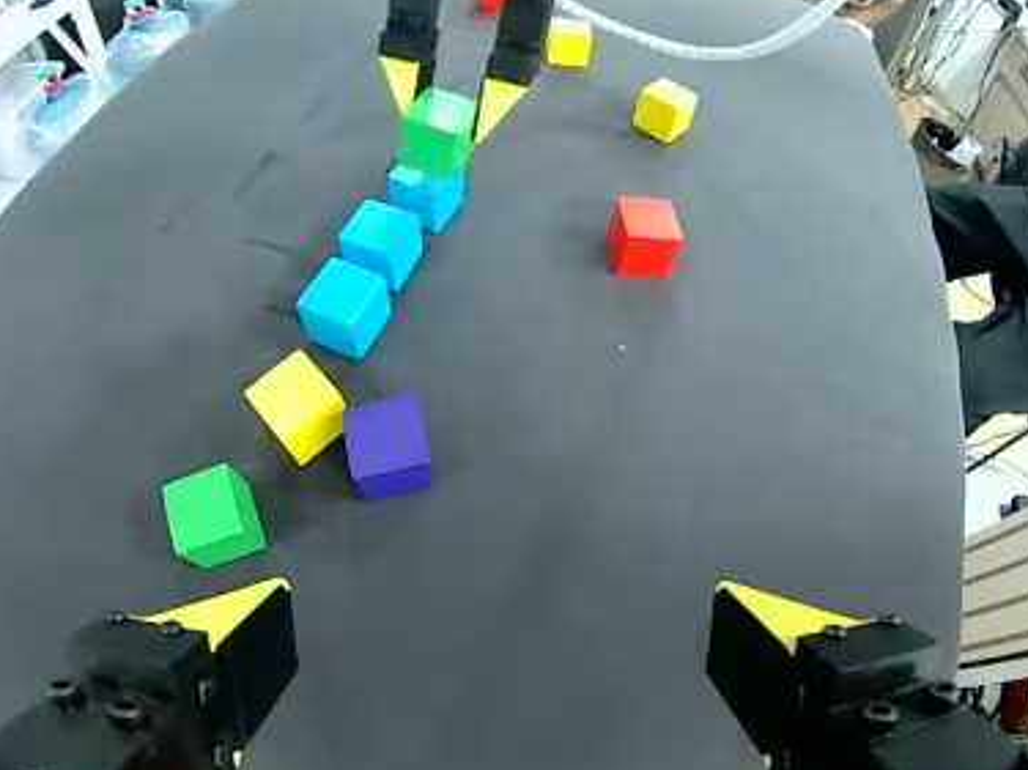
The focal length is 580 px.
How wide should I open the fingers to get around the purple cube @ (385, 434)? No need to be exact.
0.03 m.
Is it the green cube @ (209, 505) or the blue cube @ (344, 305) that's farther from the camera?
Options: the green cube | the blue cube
the blue cube
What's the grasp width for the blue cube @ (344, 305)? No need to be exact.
0.04 m.
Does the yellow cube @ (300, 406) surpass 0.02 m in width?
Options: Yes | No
Yes
